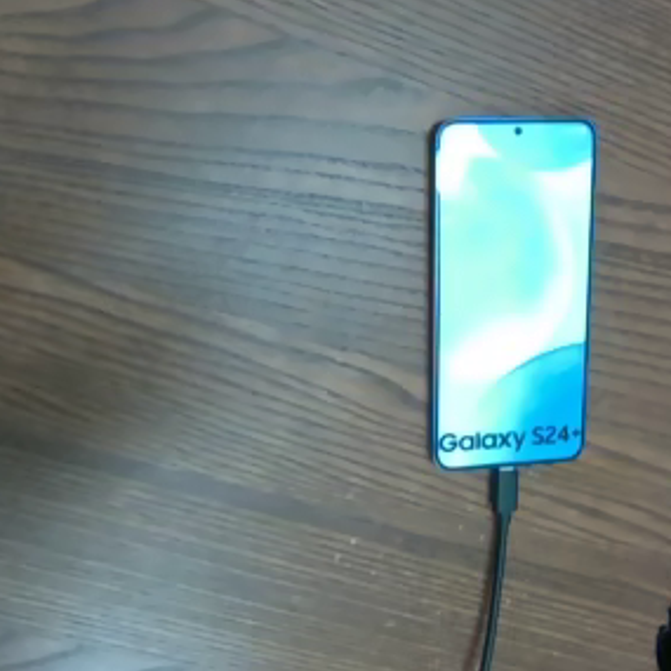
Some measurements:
Q: The phone is how far from the camera?
A) 48 centimetres
B) 33 centimetres
C) 70 centimetres
D) 102 centimetres
A: B) 33 centimetres
Q: The length of the phone is what?
A) 8 centimetres
B) 16 centimetres
A: B) 16 centimetres
